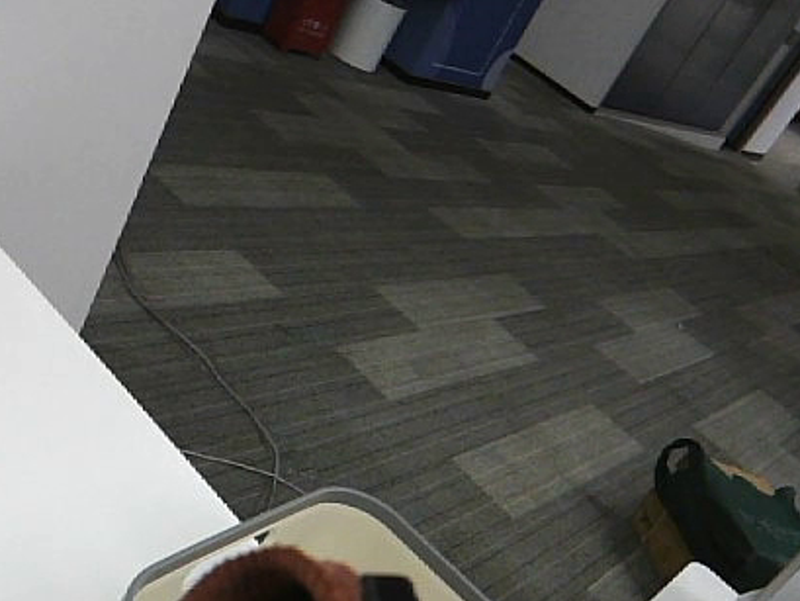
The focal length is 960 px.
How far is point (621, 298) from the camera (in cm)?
457.9
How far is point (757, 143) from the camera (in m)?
7.959
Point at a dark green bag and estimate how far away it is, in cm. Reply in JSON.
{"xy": [738, 529], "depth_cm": 249.0}
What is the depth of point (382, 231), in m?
3.904
